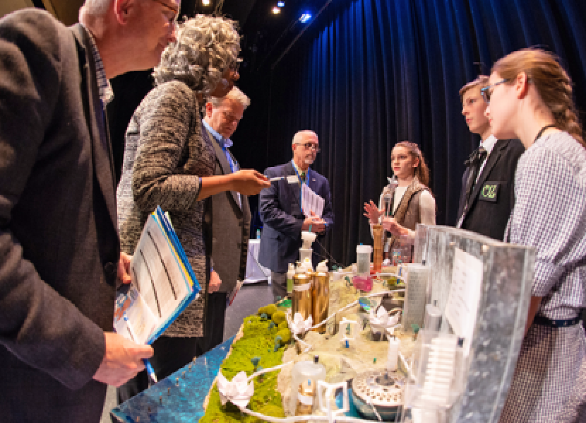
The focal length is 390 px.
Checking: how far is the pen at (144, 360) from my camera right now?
0.651 m

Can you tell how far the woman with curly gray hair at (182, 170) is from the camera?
1.108 m

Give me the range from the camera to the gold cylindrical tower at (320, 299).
1.127 m

